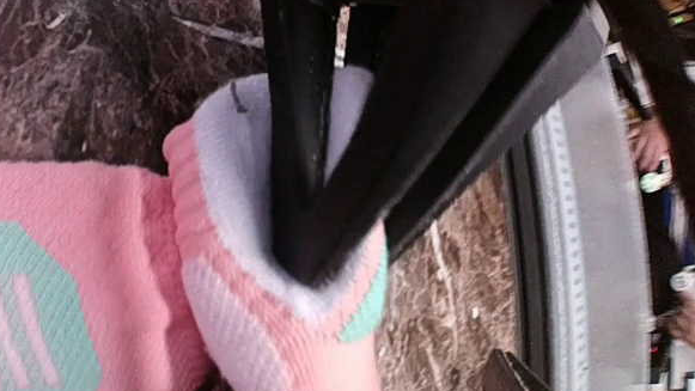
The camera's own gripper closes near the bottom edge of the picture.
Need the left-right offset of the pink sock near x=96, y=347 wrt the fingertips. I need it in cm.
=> left 5.6 cm
